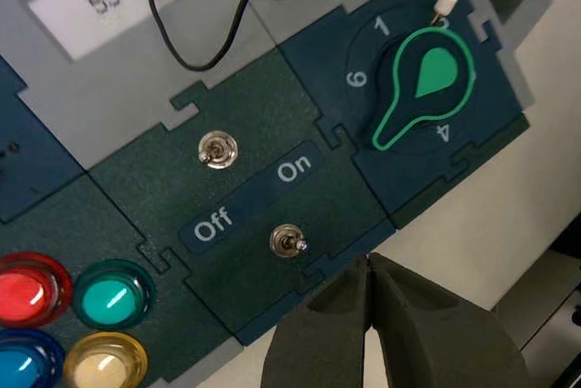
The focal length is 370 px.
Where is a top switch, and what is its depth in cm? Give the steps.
Position in the image: (216, 150)
Edge pixels: (198, 150), (237, 150)
Apparent size = 237 − 198 = 39 px
True size ≈ 1.9 cm
Depth = focal length × true size ÷ apparent size = 370 × 1.9 ÷ 39 = 18.0 cm
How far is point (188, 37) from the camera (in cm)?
17.2
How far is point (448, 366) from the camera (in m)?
0.070
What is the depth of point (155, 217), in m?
0.182
